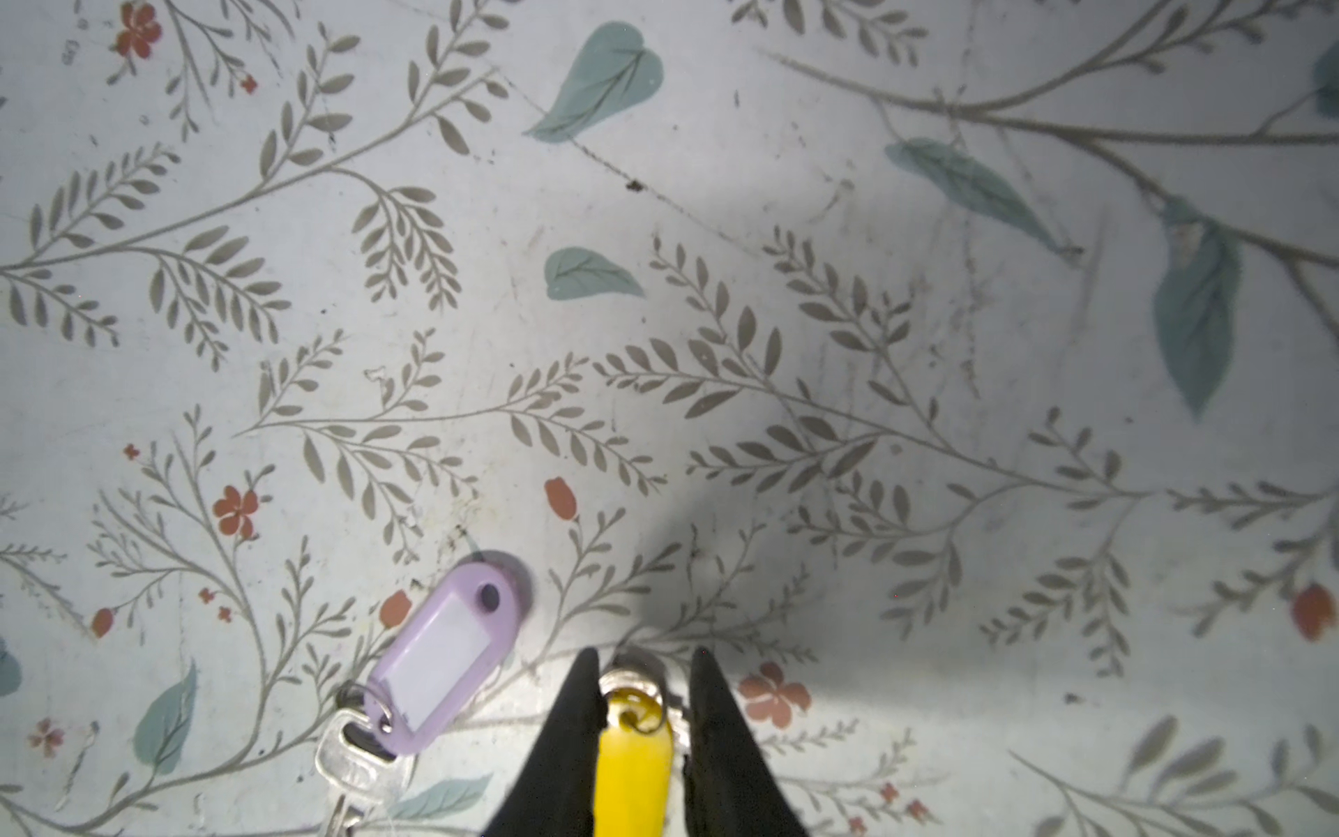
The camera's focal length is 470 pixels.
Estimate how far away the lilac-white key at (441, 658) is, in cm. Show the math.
Real span ≈ 2.2 cm
Edges: (404, 627), (478, 688)
Span in the image = √((478 − 404)² + (688 − 627)²) = 96 px
Depth = focal length × real span ÷ span in the image = 470 × 2.2 ÷ 96 = 10.8 cm
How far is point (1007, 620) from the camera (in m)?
0.100
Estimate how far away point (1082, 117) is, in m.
0.094
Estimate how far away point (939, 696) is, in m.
0.103
